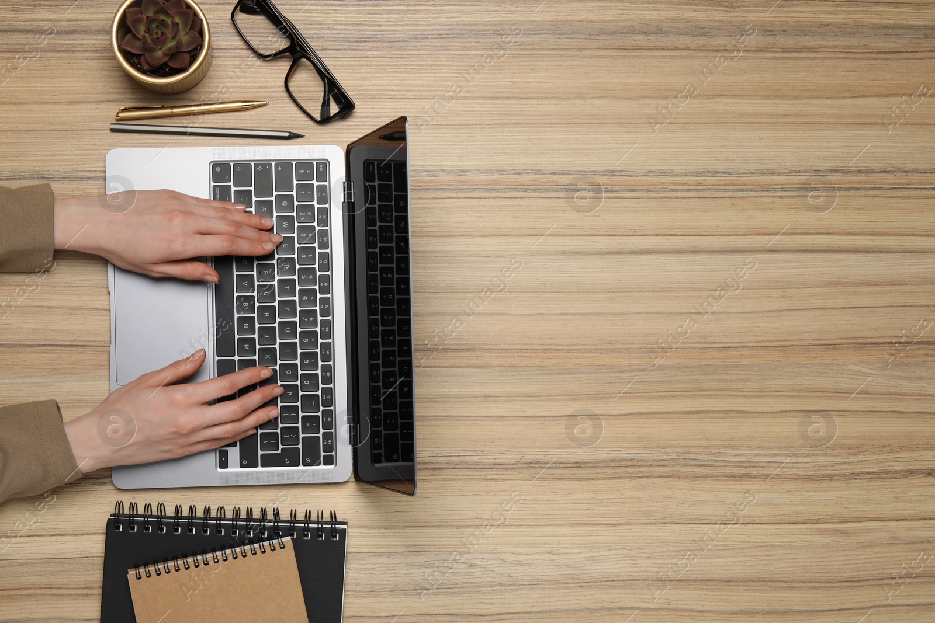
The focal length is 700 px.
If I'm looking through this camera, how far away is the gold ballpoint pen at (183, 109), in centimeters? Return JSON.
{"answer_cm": 63.2}
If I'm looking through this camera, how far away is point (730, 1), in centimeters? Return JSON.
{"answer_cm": 68.1}
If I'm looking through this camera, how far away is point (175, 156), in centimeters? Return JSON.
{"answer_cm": 62.3}
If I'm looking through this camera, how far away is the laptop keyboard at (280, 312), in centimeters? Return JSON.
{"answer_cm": 61.9}
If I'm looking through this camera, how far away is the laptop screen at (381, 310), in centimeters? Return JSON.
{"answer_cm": 60.7}
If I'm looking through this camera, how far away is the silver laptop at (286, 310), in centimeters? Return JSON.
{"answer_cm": 61.9}
